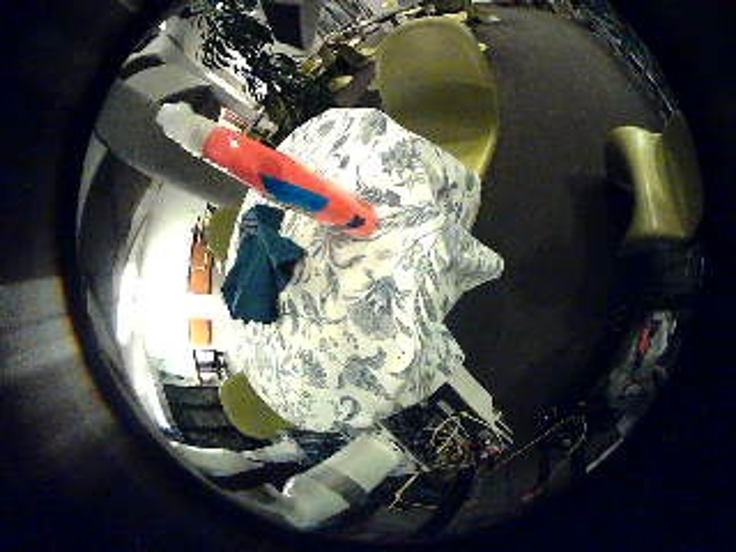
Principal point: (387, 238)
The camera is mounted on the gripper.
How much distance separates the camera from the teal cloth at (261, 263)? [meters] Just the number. 0.324
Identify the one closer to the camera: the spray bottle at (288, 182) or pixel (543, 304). spray bottle at (288, 182)
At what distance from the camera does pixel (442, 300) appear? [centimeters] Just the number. 23.5
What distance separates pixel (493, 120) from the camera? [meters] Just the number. 0.469
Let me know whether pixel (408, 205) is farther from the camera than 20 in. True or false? false
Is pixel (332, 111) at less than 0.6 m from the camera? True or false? true
